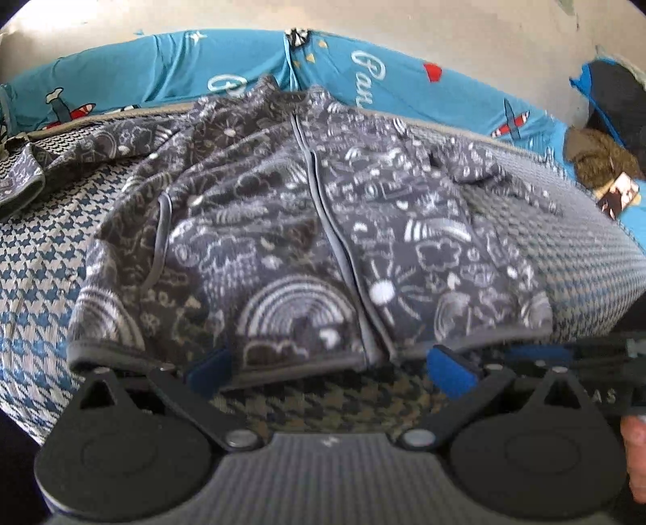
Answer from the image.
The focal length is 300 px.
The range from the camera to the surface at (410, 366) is 173 mm.
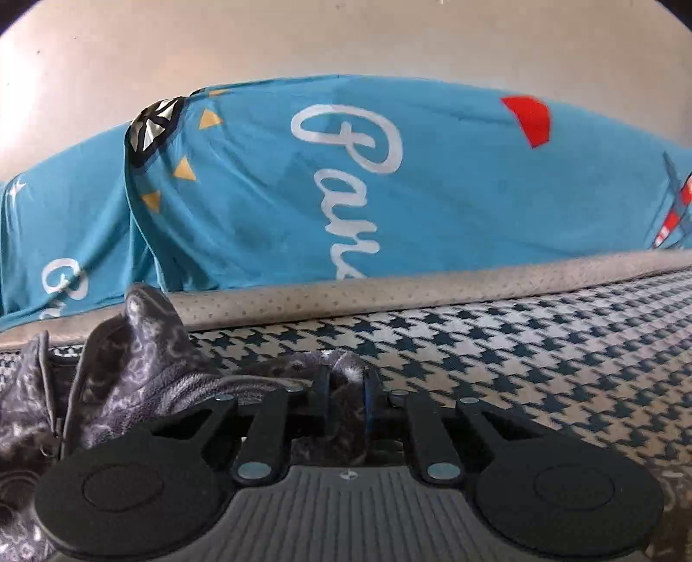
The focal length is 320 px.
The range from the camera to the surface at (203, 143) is 206 mm.
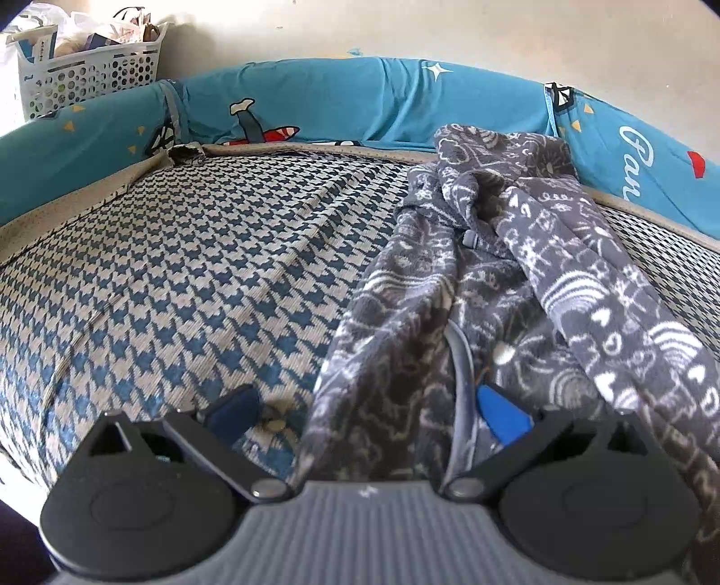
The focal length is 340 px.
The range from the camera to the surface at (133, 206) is 314 mm.
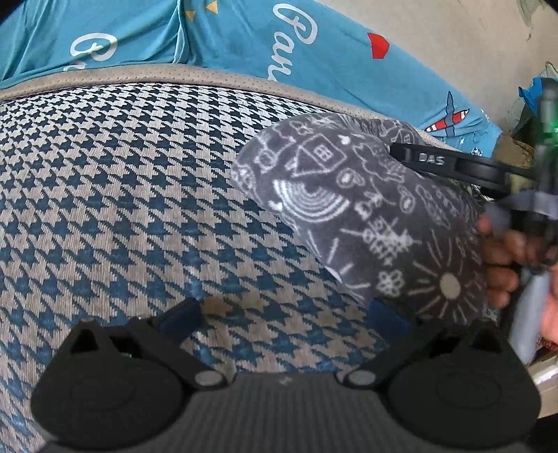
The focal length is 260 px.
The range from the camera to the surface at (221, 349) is 136 mm.
